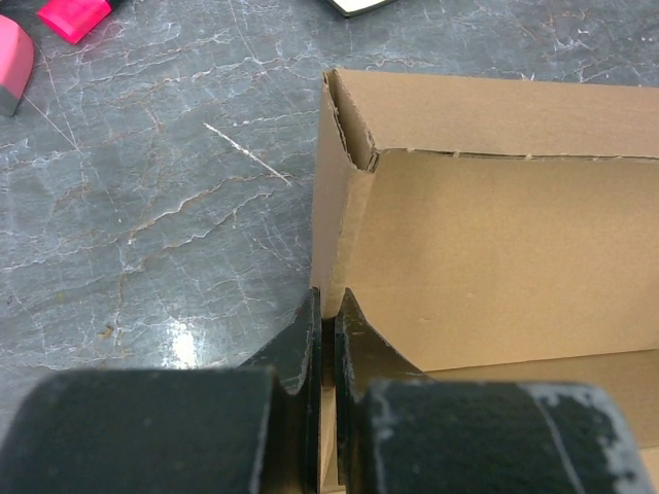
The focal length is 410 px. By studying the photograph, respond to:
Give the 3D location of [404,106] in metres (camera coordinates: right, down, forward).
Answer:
(0.018, -0.037, 0.105)

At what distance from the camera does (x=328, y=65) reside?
27.9cm

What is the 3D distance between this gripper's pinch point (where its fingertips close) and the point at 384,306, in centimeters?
6.2

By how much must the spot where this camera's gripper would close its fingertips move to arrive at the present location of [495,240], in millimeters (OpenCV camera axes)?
(79, -23, 44)

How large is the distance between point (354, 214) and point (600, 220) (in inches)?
6.54

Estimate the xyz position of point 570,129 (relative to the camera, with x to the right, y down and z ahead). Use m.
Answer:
(0.065, -0.033, 0.109)

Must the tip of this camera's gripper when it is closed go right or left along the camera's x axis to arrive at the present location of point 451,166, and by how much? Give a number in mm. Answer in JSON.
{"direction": "right", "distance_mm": 48}

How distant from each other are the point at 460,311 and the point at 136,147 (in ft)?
0.707

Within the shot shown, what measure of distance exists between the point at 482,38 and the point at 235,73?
18.8 cm

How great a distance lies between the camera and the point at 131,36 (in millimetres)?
258

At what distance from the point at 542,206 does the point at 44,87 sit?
28.9 centimetres

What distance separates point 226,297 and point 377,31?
215 millimetres

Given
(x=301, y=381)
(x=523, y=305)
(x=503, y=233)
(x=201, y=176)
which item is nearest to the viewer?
(x=301, y=381)

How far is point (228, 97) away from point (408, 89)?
177mm

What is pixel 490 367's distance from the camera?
10.06 inches

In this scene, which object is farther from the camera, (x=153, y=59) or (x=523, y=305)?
(x=153, y=59)

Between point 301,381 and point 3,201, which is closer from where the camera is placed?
point 301,381

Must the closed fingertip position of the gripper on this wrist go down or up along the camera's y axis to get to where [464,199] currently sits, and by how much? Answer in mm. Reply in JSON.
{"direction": "up", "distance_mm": 40}

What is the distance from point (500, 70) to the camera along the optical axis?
0.996 ft

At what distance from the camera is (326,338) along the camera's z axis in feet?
0.326

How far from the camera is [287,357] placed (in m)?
0.085

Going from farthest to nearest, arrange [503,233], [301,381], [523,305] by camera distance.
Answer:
[523,305]
[503,233]
[301,381]

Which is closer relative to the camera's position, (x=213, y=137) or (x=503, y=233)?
(x=503, y=233)

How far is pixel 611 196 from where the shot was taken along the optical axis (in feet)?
0.622

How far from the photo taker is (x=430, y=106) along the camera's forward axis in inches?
4.27

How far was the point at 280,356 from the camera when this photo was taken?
0.086m

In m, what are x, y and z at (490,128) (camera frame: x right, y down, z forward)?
(0.039, -0.031, 0.102)
